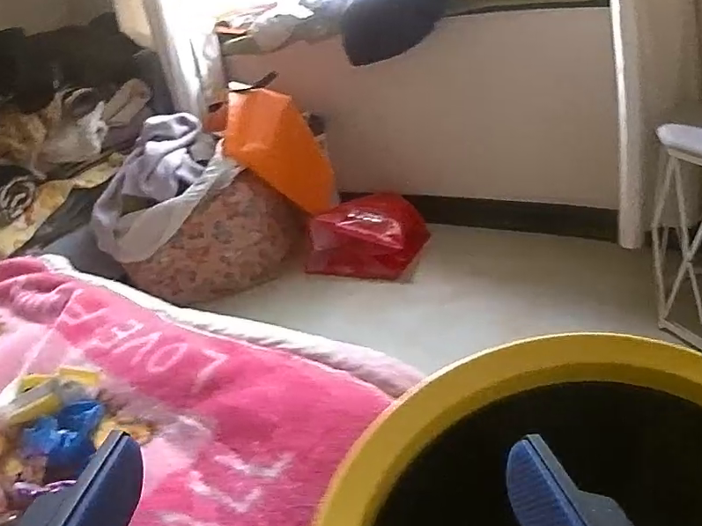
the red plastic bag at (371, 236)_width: 0.4 m.
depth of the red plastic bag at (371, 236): 1.5 m.
